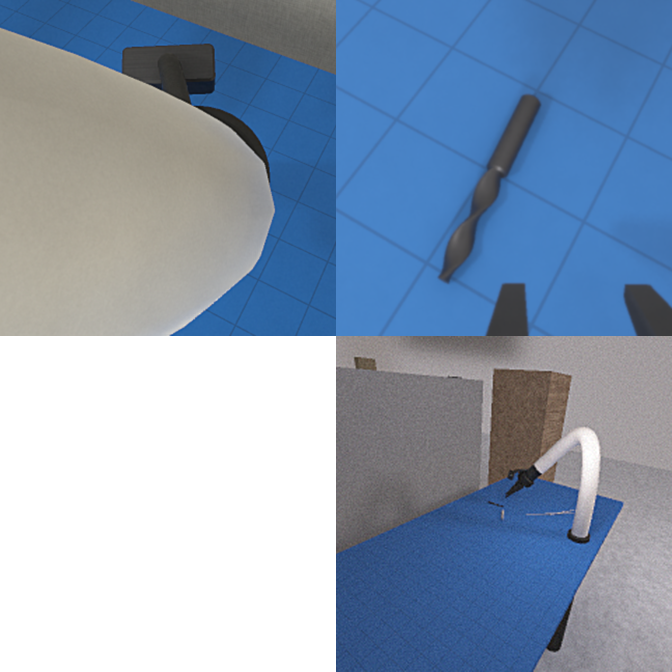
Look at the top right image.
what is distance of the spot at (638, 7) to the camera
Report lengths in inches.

8.0

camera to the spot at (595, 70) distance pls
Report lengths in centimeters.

18.7

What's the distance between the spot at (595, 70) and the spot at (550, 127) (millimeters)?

37

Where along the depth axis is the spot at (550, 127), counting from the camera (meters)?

0.173

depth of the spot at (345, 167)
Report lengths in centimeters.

16.1

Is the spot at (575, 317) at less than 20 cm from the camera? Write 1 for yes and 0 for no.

1

